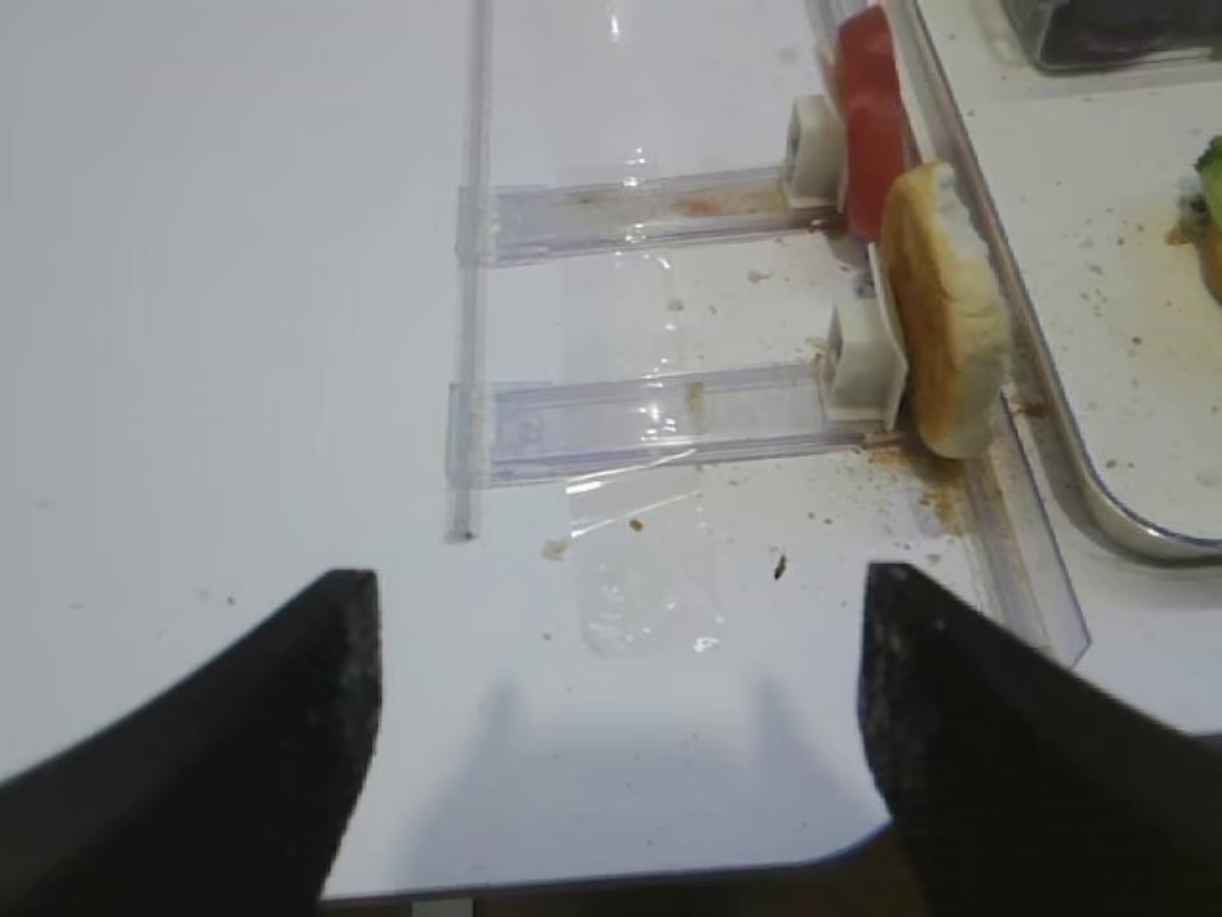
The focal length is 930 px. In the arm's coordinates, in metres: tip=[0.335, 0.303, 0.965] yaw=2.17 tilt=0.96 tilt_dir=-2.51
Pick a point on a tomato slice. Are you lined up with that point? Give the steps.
Tomato slice: pixel (867, 75)
Going straight down, the gripper lands at: (648, 852)
Gap right in the image ≈ 0.087 m
Gap up in the image ≈ 0.235 m
Image right, in the arm's axes = (cos(yaw), sin(yaw)) = (cos(2.17), sin(2.17)) = (-0.564, 0.826)
Image up, in the arm's axes = (-sin(yaw), cos(yaw)) = (-0.826, -0.564)
Move = gap right × image right + gap up × image up = 0.087 × (-0.564, 0.826) + 0.235 × (-0.826, -0.564) = (-0.243, -0.061) m
New position = tip + move = (0.335, 0.303) + (-0.243, -0.061) = (0.092, 0.242) m
Distance to move = √((-0.243)² + (-0.061)²) = 0.251 m
Lined up (within 0.02 m)? 0.251 ≥ 0.02, so no
